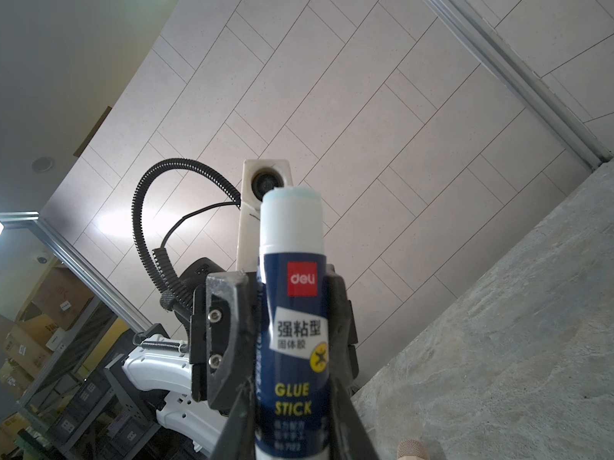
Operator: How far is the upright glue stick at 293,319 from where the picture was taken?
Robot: 77 millimeters
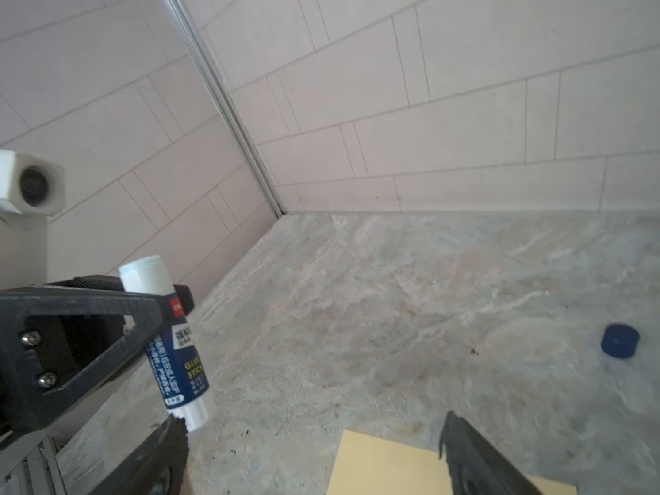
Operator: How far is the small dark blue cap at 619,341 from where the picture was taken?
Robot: 312 millimeters
